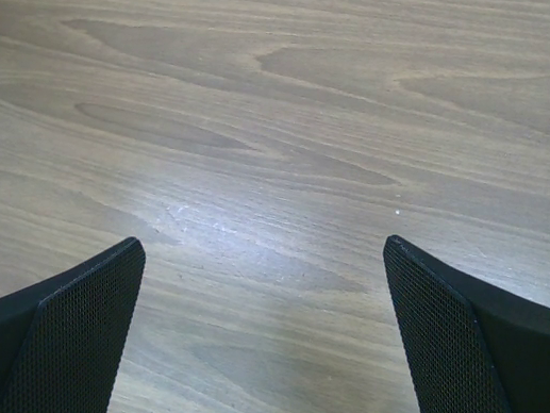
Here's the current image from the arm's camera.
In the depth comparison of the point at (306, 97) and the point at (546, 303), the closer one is the point at (546, 303).
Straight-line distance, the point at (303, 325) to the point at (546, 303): 14.4cm.
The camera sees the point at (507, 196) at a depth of 25.9cm.
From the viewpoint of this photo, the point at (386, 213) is 27.2cm away.
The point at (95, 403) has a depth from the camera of 11.2cm.
